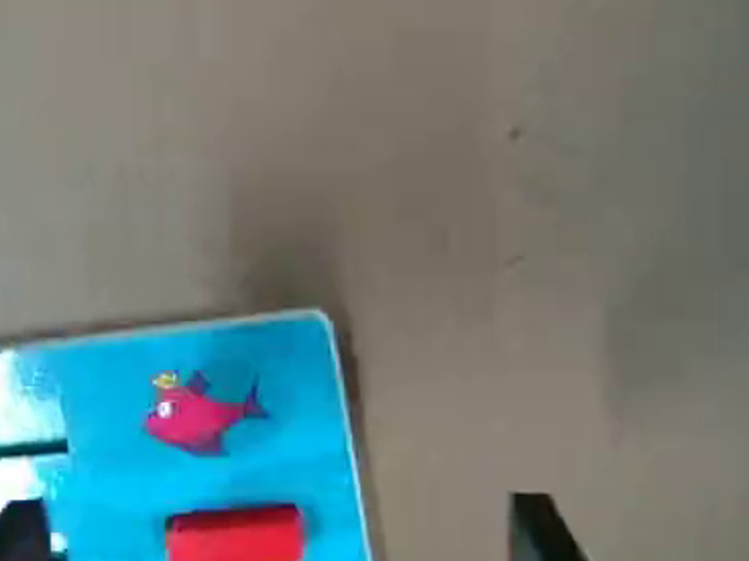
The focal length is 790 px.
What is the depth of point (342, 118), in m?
0.175
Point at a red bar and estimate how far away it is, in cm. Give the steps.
Pixel: (233, 537)
Endpoints: (165, 546), (303, 535)
Size in the image = sqrt((303 - 165)^2 + (546 - 535)^2) = 138 px
Real size ≈ 3.3 cm
Depth = focal length * real size / size in the image = 790 * 3.3 / 138 = 18.9 cm
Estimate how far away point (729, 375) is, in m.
0.182
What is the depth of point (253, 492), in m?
0.189
